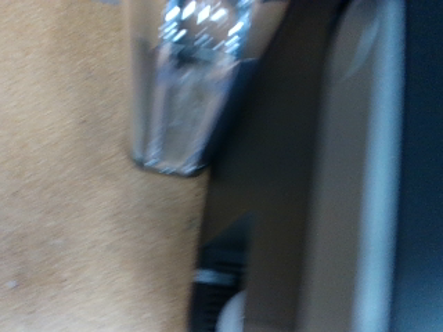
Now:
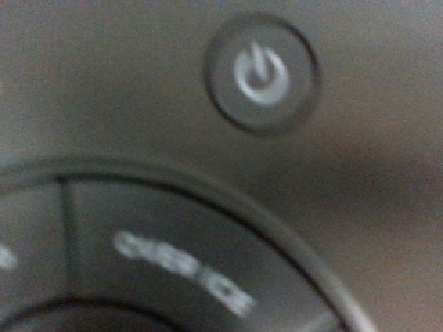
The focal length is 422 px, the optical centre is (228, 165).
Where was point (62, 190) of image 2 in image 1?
out of view
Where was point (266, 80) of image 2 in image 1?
out of view
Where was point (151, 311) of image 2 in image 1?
out of view
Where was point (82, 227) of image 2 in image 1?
out of view
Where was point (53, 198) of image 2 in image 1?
out of view
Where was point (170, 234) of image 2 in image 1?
out of view
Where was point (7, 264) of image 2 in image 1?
out of view
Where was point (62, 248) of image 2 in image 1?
out of view
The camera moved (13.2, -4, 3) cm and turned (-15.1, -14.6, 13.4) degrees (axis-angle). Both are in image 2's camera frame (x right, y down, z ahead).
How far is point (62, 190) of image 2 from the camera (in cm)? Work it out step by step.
Same point in image 1: out of view, so can't triangulate
Estimated depth ≈ 4.8 cm
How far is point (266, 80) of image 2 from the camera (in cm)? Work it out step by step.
Same point in image 1: out of view, so can't triangulate
Estimated depth ≈ 4.7 cm
